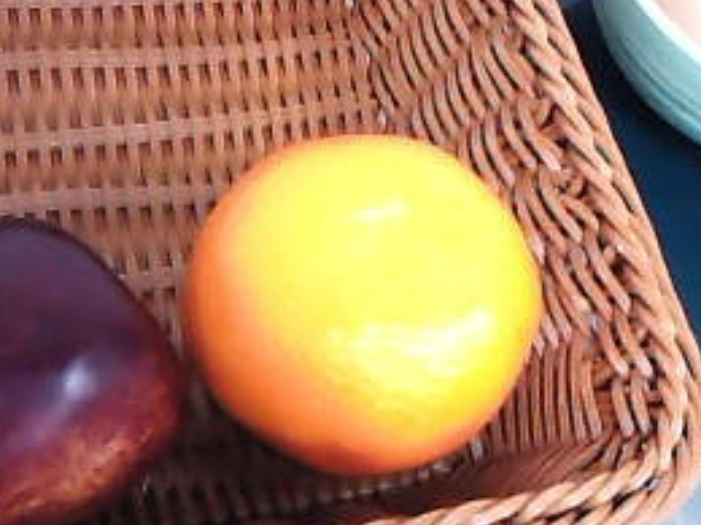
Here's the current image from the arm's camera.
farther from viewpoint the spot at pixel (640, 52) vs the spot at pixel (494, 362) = The spot at pixel (640, 52).
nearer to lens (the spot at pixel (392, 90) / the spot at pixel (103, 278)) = The spot at pixel (103, 278).
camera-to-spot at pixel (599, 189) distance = 0.28 m.
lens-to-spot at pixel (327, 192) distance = 0.26 m.
